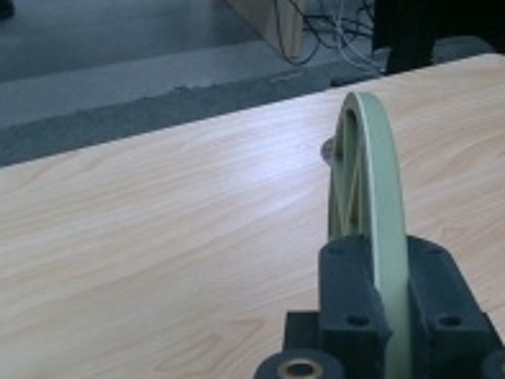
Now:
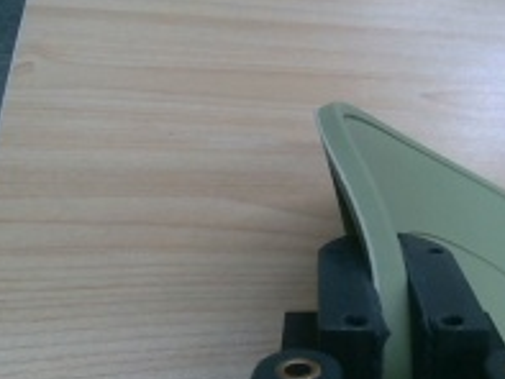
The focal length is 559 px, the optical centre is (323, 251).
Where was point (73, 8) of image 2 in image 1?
out of view
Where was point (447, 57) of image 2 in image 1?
out of view
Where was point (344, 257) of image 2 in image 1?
on the gripper
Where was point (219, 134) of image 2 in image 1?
out of view
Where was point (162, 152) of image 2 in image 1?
out of view
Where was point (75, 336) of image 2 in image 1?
out of view
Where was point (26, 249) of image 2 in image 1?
out of view
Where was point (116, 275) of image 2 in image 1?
out of view
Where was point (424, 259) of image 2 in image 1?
on the gripper
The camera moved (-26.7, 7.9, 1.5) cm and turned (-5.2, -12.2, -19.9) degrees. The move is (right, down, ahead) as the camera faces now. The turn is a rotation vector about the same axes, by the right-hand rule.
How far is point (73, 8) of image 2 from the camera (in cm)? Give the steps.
Match in image 1: out of view, so can't triangulate
Depth by eye ≈ 23.1 cm
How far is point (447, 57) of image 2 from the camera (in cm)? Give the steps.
Match in image 1: out of view, so can't triangulate
Depth by eye ≈ 25.7 cm
